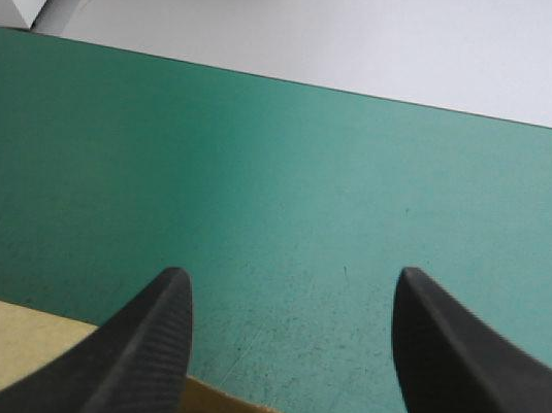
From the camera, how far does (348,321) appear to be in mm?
449

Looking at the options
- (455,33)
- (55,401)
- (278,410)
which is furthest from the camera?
(455,33)

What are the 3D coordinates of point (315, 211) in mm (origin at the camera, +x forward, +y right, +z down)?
(505, 39, 5)

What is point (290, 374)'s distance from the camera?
1.414 ft

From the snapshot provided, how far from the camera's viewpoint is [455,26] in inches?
39.47

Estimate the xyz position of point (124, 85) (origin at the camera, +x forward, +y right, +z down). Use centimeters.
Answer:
(59.8, -17.9, -14.3)

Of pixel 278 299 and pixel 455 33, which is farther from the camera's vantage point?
pixel 455 33

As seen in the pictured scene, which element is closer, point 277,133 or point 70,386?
point 70,386

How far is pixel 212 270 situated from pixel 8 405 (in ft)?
1.352

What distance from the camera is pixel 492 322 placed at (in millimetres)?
443

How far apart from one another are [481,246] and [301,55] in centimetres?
62.2

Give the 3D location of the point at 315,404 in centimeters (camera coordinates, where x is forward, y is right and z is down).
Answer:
(41.9, 3.1, 15.6)

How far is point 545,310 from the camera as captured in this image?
44.5 cm

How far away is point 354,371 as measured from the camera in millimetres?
429

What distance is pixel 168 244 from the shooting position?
0.495 metres

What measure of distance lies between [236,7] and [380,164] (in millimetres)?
686

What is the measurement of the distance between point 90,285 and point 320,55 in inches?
26.51

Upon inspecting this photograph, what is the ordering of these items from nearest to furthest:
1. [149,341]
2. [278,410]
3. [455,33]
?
[149,341] → [278,410] → [455,33]

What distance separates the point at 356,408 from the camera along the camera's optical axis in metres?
0.416

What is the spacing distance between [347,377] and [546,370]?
0.367 m

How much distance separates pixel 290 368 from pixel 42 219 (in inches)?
11.13

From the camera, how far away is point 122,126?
56.9 cm

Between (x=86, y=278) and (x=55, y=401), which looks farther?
(x=86, y=278)
